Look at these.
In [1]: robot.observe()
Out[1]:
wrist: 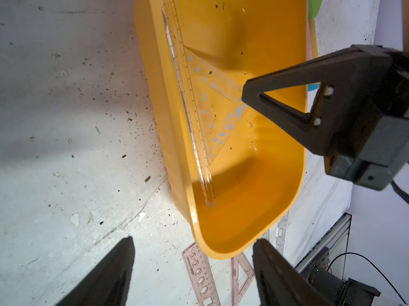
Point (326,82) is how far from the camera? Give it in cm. ~11.6 cm
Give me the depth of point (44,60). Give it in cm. ~11.1 cm
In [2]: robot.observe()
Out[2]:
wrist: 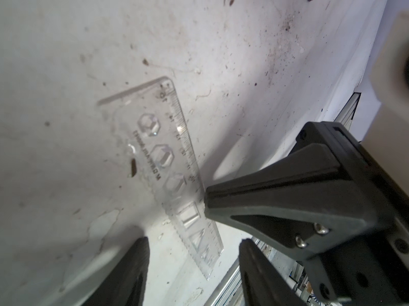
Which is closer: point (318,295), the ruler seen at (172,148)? The ruler seen at (172,148)
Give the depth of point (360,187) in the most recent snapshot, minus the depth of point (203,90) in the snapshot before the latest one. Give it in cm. -8.8 cm
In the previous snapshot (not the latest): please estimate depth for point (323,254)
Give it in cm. ~51.5 cm
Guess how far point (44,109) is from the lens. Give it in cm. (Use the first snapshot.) ~11.5 cm
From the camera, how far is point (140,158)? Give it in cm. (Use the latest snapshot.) ~7.7 cm
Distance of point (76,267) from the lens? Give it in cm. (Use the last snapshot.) ~7.2 cm
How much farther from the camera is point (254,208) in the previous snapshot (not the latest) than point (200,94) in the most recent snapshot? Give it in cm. 11.8 cm
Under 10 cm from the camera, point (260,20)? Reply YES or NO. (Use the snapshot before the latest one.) NO
